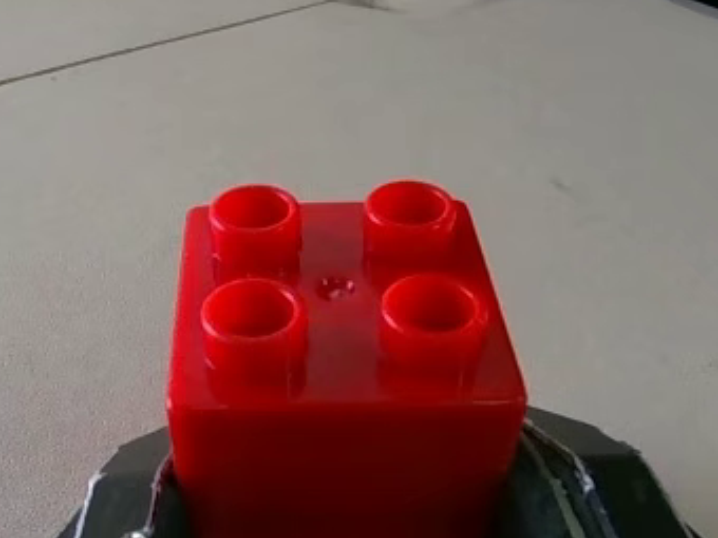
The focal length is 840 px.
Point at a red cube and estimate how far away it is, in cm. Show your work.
Pixel: (347, 395)
Opposite edges: (167, 412), (524, 398)
Size in the image = √((524 − 167)² + (412 − 398)²) = 357 px
Physical size ≈ 2.9 cm
Distance = focal length × physical size / size in the image = 840 × 2.9 / 357 = 6.8 cm
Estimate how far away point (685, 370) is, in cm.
12.7
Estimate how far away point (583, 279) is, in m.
0.144
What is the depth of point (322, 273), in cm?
8.4
